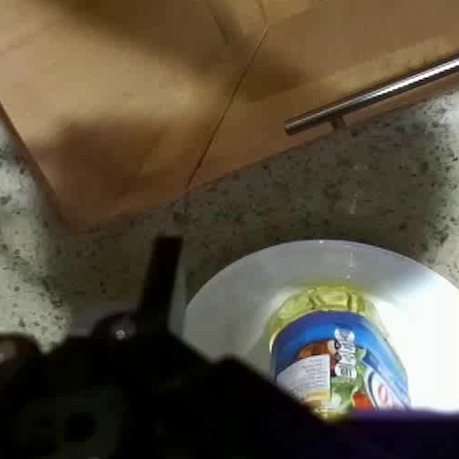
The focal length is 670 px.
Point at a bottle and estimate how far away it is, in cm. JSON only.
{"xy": [336, 366], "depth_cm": 38.1}
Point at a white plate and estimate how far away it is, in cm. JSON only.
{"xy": [434, 323], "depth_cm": 44.3}
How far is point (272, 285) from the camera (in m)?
0.451
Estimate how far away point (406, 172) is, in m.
0.413
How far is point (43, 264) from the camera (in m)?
0.483
